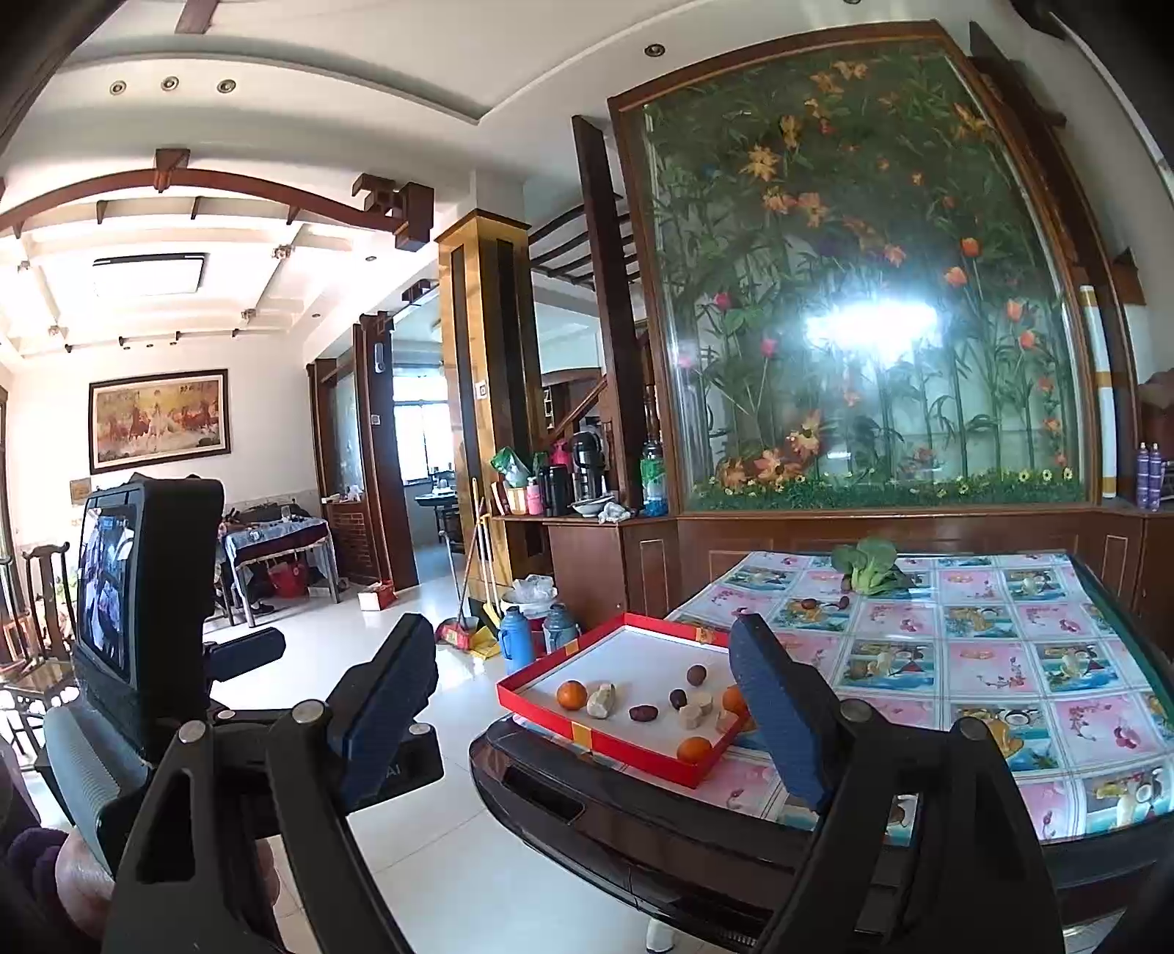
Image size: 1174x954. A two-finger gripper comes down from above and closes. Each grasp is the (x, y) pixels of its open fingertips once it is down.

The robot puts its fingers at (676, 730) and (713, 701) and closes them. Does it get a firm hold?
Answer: Yes

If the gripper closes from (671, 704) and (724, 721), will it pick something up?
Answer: No

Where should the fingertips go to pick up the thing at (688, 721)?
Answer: [[671, 718], [708, 725]]

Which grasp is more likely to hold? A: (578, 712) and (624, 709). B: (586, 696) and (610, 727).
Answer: A

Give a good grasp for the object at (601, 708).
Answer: [[588, 725], [619, 685]]

